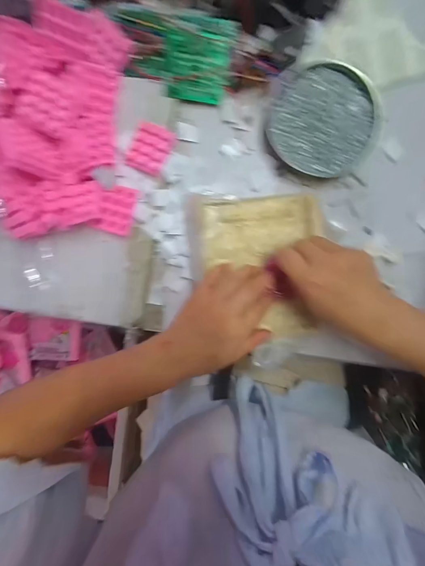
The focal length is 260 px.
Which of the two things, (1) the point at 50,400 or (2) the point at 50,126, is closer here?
(1) the point at 50,400

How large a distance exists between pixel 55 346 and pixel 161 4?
0.702 metres

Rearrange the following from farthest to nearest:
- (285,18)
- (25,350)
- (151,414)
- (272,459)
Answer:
(25,350)
(151,414)
(285,18)
(272,459)

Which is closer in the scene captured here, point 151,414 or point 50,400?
point 50,400

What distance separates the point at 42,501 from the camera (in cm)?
21.9

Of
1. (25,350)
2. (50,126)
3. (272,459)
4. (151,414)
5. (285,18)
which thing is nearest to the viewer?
(272,459)

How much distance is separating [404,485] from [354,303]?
161 millimetres

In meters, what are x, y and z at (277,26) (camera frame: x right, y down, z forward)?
(0.080, -0.317, 0.321)

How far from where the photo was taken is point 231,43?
31.3 cm

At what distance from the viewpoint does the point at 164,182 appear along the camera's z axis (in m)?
0.338

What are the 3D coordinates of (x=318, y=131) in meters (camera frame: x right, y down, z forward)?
(0.135, -0.192, 0.331)

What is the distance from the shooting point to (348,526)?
0.197 metres

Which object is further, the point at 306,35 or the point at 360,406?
the point at 360,406

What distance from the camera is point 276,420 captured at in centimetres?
28.0

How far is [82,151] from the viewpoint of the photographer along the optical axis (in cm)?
29.6

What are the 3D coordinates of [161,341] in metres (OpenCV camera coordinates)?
(-0.055, 0.063, 0.281)

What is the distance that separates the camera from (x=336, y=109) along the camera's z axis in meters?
0.325

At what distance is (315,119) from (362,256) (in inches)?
7.59

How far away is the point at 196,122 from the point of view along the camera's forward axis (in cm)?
33.6

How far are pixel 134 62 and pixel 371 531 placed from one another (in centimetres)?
51.9

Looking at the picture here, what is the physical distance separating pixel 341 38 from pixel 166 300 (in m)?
0.413

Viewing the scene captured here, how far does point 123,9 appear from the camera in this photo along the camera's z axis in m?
0.311

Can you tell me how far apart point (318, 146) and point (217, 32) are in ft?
0.597
